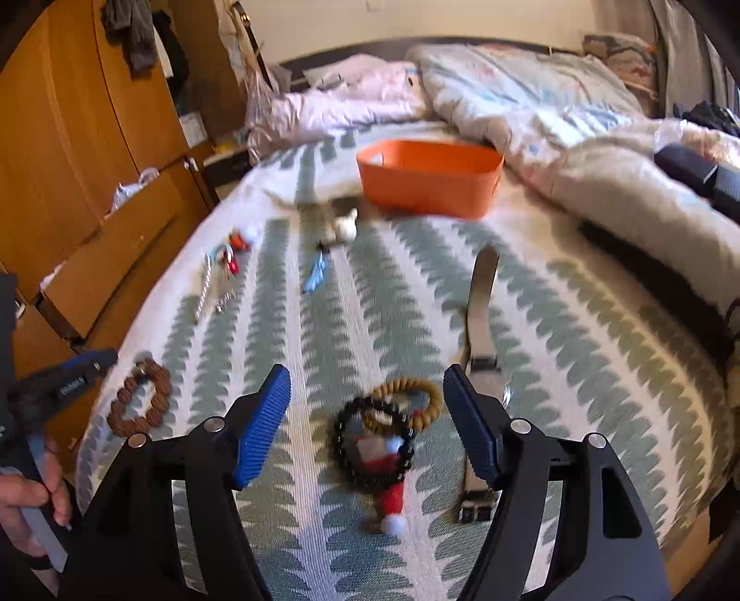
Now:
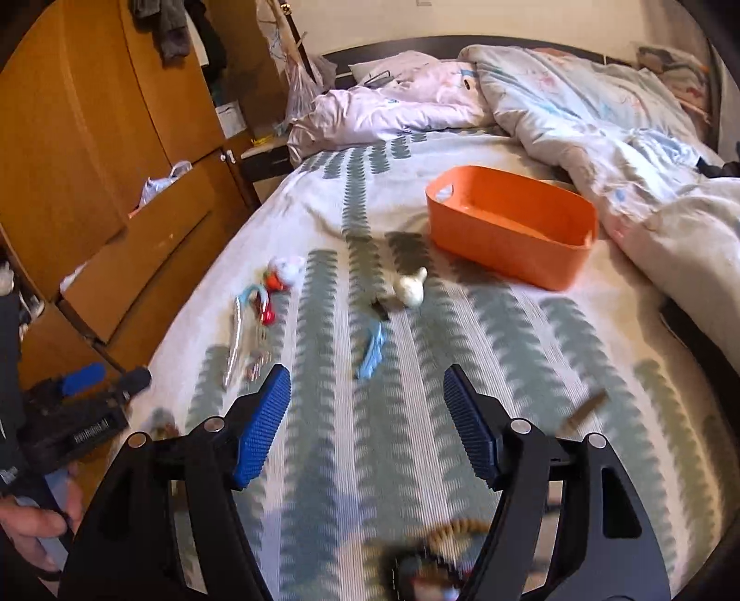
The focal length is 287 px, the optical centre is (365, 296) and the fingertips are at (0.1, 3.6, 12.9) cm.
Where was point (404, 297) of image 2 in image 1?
[340, 233]
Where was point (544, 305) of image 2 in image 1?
[456, 226]
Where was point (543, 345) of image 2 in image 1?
[456, 251]
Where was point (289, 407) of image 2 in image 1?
[250, 324]
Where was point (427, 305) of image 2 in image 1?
[361, 239]
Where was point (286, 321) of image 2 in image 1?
[247, 269]
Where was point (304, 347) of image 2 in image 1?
[262, 283]
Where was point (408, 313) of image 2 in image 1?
[344, 246]
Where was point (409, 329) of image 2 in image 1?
[345, 256]
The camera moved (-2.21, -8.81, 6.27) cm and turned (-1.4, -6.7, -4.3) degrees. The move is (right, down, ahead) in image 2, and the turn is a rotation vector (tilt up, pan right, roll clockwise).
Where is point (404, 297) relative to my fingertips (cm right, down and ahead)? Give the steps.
Same point in image 1: (340, 233)
Lens distortion: small
Without the rotation = (340, 233) rotated by (1.4, 6.7, 4.3) degrees = (379, 225)
Disparity in y = 225 - 297 = -72 px
Pixels from centre = 225 - 296 = -71 px
Depth = (focal length * move down - pixels from centre * move ahead) / disparity = (287 * (-8.81) - (-71) * 6.27) / (-72) = (-2528.47 - (-445.17)) / (-72) = -2083.3 / (-72) = 28.9 cm
Right of the camera = (x - centre x) * depth / focal length = (404 - 365) * 28.9 / 287 = 3.9 cm
Down from the camera = (y - centre y) * depth / focal length = (297 - 296) * 28.9 / 287 = 0.1 cm
Offset = (right, down, depth) - fingertips = (3.9, 0.1, 28.9) - (0.1, 3.6, 12.9) = (3.8, -3.5, 16.0) cm
Is that point where the fingertips would close? no
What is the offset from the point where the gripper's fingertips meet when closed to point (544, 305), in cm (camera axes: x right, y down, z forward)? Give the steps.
Same point in image 1: (456, 226)
Lens distortion: too large to triangulate
Depth by eye ~ 23.4 cm
Right of the camera ~ 16.9 cm
Down from the camera ~ 0.9 cm
Offset = (right, down, depth) - fingertips = (16.9, 0.9, 23.4) - (0.1, 3.6, 12.9) = (16.8, -2.7, 10.5) cm
Is that point where the fingertips would close? no
